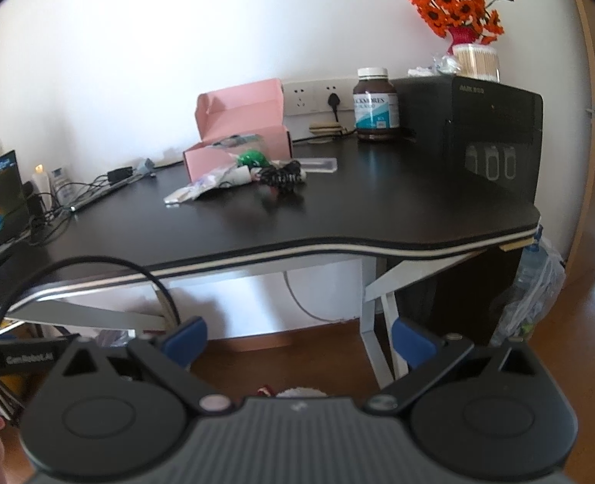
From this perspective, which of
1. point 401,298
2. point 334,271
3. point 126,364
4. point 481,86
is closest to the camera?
point 126,364

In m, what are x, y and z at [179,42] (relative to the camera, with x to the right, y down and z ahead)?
(-0.317, -0.544, 0.582)

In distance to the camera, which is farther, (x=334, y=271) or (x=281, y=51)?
(x=334, y=271)

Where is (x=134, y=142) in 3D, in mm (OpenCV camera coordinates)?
(-470, -293, 690)

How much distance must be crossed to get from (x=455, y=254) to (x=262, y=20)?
74.2cm

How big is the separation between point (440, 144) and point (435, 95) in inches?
3.95

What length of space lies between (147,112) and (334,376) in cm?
102.8

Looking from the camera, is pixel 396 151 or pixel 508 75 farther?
pixel 508 75

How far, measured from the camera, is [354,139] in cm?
64.1

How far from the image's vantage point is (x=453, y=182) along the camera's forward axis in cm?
30.9

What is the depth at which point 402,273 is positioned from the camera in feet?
2.04

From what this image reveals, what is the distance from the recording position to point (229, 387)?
909 mm

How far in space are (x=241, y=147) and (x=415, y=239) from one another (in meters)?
0.29

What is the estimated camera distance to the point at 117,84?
0.60 m

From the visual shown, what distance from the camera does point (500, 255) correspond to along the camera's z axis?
620 millimetres

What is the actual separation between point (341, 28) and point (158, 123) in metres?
0.56

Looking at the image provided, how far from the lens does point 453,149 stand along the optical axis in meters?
0.46

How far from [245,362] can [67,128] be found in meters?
1.05

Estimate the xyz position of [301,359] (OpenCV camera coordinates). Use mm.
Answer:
(14, 432, 992)

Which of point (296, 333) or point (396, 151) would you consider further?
point (296, 333)

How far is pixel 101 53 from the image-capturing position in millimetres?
545

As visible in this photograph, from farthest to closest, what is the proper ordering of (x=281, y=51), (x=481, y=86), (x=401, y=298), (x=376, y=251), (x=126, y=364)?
(x=401, y=298)
(x=281, y=51)
(x=481, y=86)
(x=376, y=251)
(x=126, y=364)

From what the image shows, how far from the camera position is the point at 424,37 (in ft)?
2.01
